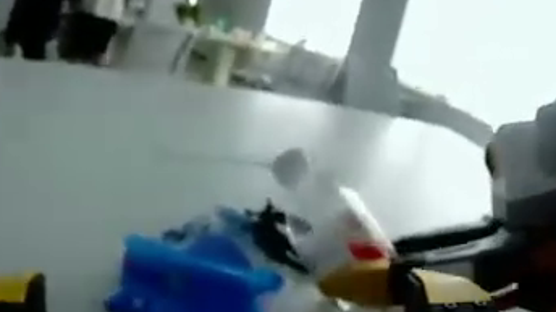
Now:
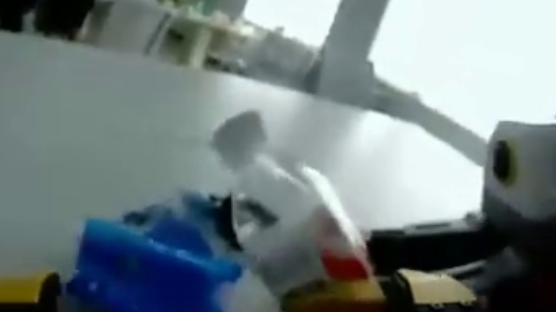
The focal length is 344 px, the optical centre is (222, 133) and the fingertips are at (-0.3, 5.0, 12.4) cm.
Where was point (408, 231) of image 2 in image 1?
[432, 234]
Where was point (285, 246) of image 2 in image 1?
[318, 254]
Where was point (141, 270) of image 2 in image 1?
[183, 286]
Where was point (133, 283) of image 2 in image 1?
[176, 299]
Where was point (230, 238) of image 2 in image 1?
[271, 251]
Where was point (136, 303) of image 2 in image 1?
out of view
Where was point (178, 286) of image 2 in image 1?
[219, 299]
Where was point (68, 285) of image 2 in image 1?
[107, 302]
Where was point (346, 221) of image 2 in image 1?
[375, 227]
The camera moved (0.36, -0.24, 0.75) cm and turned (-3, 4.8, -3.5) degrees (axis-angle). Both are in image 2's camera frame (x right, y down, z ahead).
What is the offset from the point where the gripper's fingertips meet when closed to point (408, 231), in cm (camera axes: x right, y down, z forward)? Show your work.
Same point in image 1: (432, 234)
Lens distortion: too large to triangulate
Estimated depth ≈ 18.9 cm
Right of the camera ≈ 11.8 cm
Down from the camera ≈ 6.3 cm
Offset = (right, down, depth) - fingertips = (11.8, 6.3, 18.9) - (-0.3, 5.0, 12.4) = (12.1, 1.3, 6.5) cm
Between the fingers? no
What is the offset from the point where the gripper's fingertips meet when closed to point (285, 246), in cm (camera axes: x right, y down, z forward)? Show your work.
Same point in image 1: (318, 254)
Lens distortion: too large to triangulate
Estimated depth ≈ 15.9 cm
Right of the camera ≈ 3.1 cm
Down from the camera ≈ 5.5 cm
Offset = (right, down, depth) - fingertips = (3.1, 5.5, 15.9) - (-0.3, 5.0, 12.4) = (3.4, 0.5, 3.5) cm
Between the fingers? no
